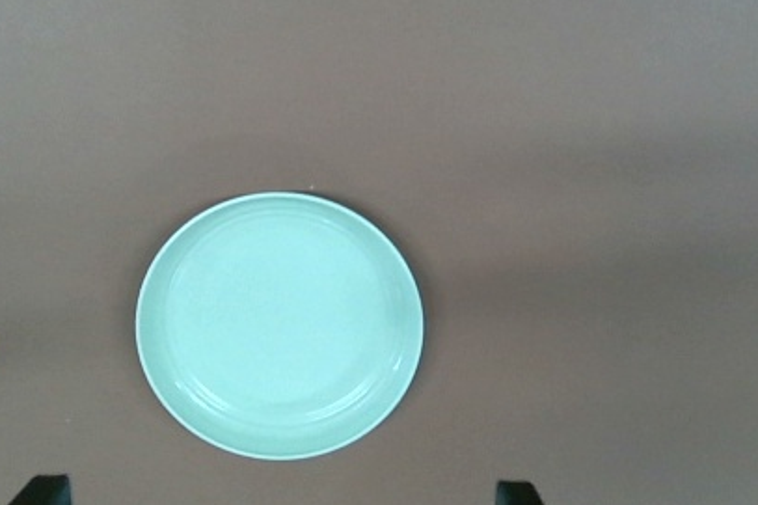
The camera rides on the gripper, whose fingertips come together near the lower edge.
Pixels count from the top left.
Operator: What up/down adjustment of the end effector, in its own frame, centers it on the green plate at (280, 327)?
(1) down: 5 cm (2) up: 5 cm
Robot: (1)
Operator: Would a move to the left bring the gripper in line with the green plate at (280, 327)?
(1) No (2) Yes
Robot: (2)
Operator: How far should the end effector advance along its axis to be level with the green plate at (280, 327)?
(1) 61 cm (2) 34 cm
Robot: (2)
